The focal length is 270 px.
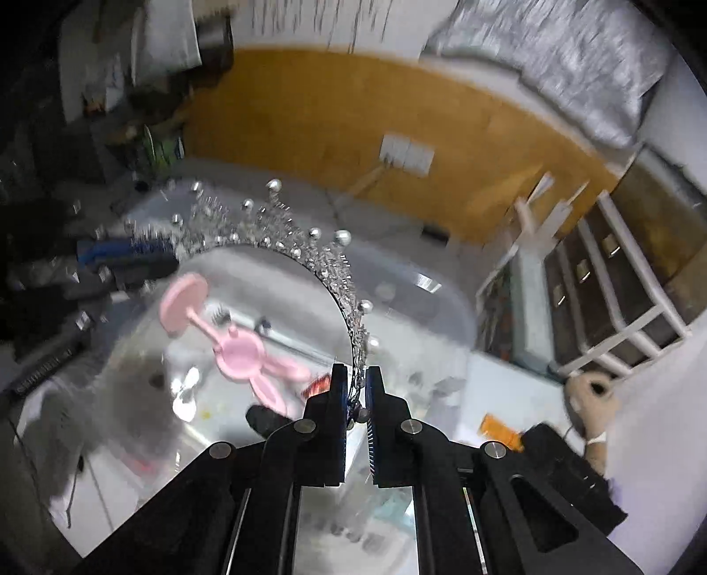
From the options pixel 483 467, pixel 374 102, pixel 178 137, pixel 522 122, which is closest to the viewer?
pixel 483 467

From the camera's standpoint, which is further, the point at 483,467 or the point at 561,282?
the point at 561,282

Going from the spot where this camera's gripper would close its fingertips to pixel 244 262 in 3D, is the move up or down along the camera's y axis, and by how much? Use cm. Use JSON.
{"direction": "up", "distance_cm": 11.3}

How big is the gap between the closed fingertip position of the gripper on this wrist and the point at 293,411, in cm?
25.1

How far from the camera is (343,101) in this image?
2.250 feet

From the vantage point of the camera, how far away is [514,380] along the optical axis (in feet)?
1.390

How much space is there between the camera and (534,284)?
0.577 metres

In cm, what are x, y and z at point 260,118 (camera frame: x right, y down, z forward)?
(-35.4, -68.5, 79.3)

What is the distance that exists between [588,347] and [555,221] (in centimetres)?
35.5

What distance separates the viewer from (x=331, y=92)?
67.1 centimetres

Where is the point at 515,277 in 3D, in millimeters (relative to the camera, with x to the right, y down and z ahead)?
(411, -70, 620)

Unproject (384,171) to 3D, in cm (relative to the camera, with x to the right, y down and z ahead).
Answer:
(9.4, -44.5, 83.9)

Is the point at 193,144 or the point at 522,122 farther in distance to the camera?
the point at 193,144

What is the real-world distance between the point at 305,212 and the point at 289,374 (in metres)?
0.655

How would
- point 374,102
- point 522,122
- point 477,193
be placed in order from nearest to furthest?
point 522,122, point 374,102, point 477,193

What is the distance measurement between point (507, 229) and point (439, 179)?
268mm

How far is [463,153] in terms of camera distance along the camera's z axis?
0.694 m

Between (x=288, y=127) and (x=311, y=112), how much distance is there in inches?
4.46

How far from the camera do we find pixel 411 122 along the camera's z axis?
679 mm

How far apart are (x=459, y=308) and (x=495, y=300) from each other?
0.559m

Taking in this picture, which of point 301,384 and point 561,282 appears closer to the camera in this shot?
point 301,384

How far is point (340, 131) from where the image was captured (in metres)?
0.772

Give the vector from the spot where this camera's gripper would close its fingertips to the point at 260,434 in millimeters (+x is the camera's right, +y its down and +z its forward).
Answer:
(-117, 121, 161)

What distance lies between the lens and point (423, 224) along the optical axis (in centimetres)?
93.9

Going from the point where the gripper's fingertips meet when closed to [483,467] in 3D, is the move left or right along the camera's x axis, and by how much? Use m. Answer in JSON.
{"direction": "right", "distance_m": 0.036}

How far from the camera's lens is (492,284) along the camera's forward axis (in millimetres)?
752

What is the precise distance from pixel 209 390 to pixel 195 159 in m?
1.189
